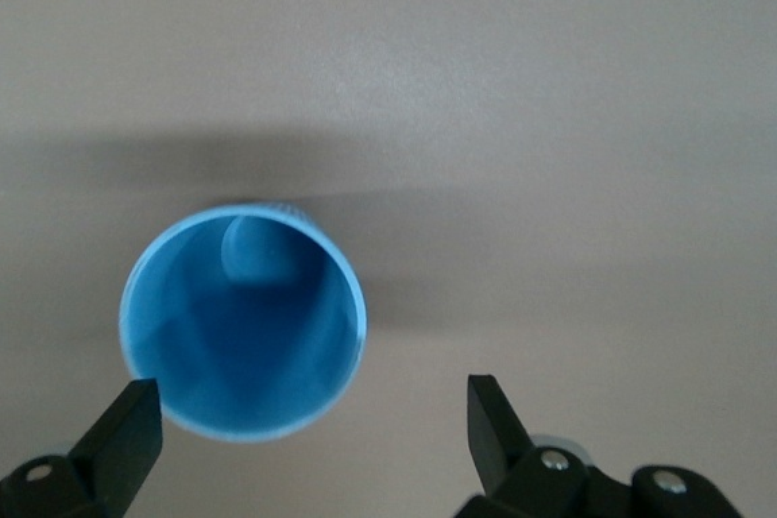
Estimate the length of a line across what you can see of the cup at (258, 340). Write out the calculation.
Physical size: about 8.4 cm
Edge pixels: (168, 228), (319, 416)
Size in pixels = sqrt((319 - 168)^2 + (416 - 228)^2) = 241 px
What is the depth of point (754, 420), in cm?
30.9
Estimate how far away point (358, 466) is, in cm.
30.0
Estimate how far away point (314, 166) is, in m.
0.28
